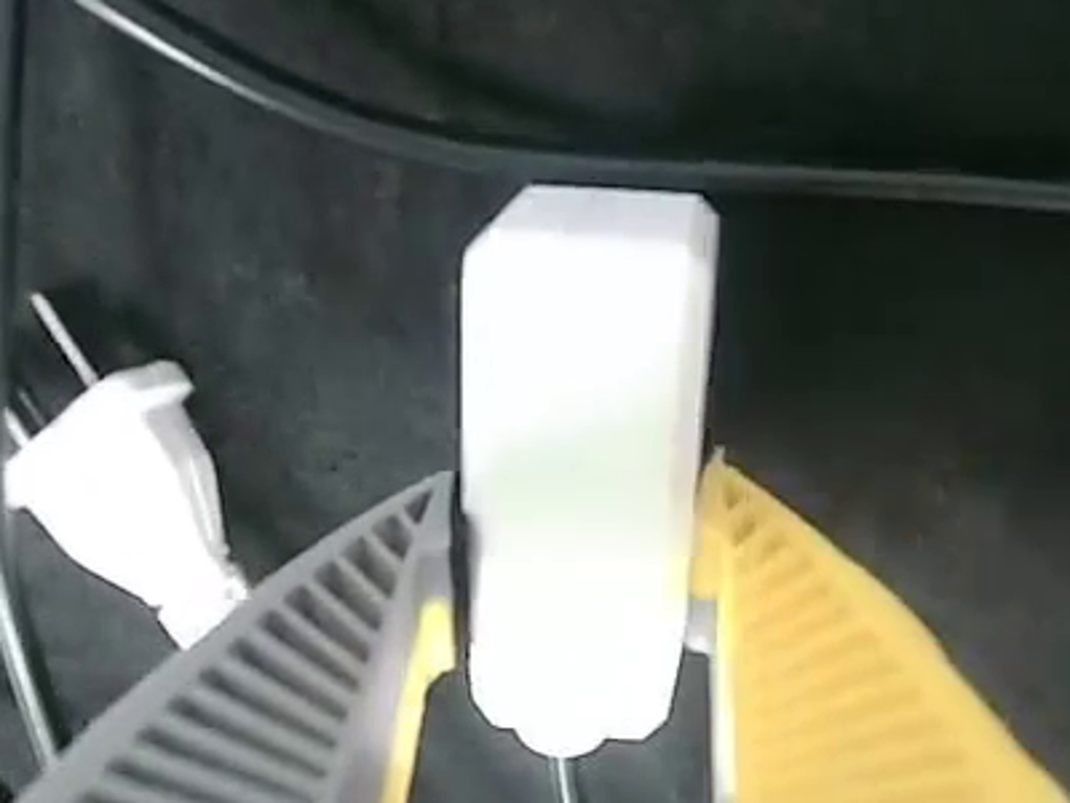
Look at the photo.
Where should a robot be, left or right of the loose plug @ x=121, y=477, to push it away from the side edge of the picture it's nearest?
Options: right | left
left
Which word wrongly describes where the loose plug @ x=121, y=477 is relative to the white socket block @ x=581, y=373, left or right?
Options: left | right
right
